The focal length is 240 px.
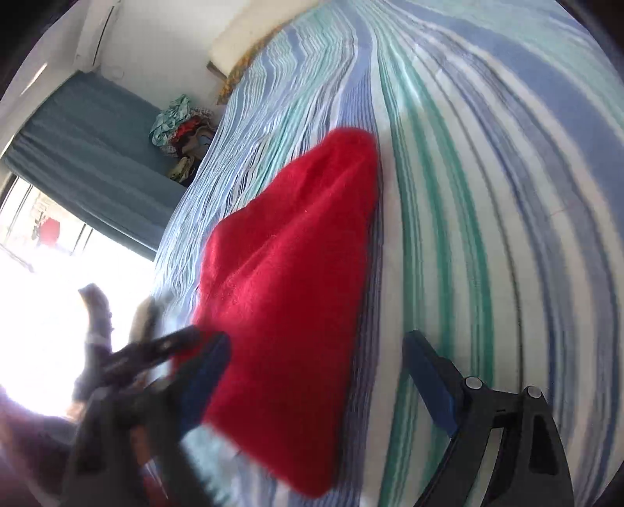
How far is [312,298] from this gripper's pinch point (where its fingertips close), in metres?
0.018

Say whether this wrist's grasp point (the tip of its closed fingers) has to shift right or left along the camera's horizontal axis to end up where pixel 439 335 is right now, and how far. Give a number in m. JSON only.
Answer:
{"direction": "right", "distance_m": 0.059}

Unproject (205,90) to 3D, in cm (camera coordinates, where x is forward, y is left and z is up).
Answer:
(142.0, 88.6, 142.6)

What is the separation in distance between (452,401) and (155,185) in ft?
6.649

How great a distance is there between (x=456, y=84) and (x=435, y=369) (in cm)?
20.6

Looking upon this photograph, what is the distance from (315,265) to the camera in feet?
0.451

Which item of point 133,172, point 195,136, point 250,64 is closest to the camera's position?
point 250,64

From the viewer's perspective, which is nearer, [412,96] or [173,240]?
[412,96]

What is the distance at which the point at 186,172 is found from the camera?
167.9cm

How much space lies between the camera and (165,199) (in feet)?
5.065

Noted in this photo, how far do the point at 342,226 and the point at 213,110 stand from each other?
2.151m

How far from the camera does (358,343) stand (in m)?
0.131

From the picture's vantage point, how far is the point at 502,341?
0.077 meters

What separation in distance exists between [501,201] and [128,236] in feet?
6.720

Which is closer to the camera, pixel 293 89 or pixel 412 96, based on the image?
pixel 412 96

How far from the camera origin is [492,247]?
9.3 cm

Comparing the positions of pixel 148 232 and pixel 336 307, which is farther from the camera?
pixel 148 232

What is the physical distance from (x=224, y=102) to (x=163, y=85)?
772 millimetres

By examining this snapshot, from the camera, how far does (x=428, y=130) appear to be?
138 mm

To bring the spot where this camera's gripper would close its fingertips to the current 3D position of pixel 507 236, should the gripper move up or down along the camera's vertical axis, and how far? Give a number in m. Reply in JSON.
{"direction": "up", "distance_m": 0.050}

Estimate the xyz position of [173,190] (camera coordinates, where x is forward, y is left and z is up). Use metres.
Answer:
(1.586, 1.109, 0.593)

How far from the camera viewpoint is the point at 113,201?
1.282 m

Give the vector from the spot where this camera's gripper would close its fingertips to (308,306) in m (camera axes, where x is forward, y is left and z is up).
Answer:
(0.002, 0.004, 0.014)

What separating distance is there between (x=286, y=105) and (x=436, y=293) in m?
0.511

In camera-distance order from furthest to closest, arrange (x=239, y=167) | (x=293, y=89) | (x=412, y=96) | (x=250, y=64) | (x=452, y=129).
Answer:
(x=250, y=64), (x=293, y=89), (x=239, y=167), (x=412, y=96), (x=452, y=129)

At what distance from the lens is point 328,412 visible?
0.116 meters

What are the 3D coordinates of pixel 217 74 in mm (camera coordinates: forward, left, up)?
(1217, 703, 1385)
